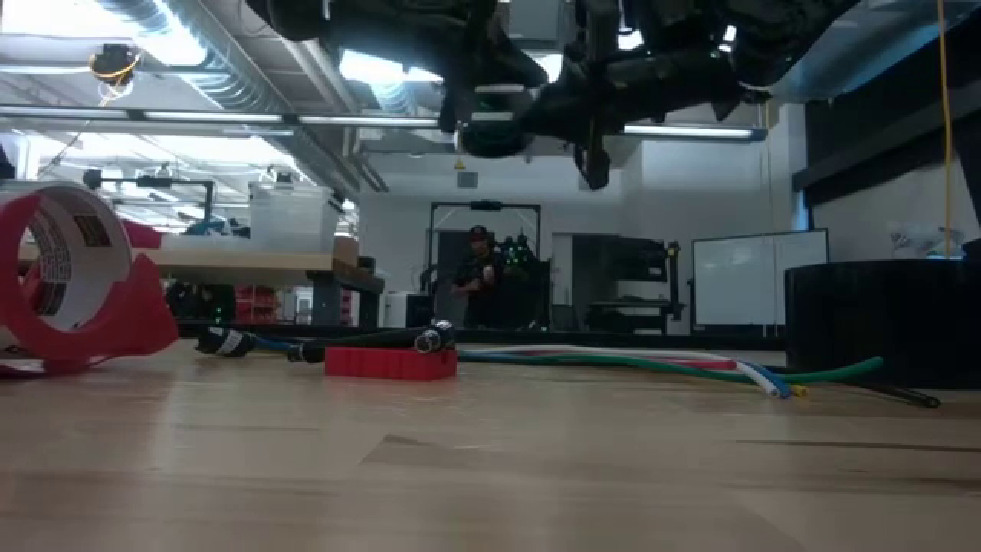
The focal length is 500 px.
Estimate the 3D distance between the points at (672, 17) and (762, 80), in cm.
10.5
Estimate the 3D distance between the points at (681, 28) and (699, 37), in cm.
2.3
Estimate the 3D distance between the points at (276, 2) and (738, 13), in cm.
39.9
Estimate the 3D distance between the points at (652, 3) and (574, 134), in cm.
14.7
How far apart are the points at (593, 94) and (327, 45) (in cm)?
25.0
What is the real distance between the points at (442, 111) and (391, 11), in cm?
11.1
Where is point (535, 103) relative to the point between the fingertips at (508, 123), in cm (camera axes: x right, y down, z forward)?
2.5, -1.6, -0.7
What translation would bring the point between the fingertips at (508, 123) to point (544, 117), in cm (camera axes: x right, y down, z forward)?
3.3, -0.1, -1.4
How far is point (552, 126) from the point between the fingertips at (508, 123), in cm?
4.1
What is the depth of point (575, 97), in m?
0.43
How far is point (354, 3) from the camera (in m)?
0.45
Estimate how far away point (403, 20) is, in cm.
46.1
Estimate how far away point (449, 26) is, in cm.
46.9
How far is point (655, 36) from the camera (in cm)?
48.1
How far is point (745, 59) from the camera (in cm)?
45.1
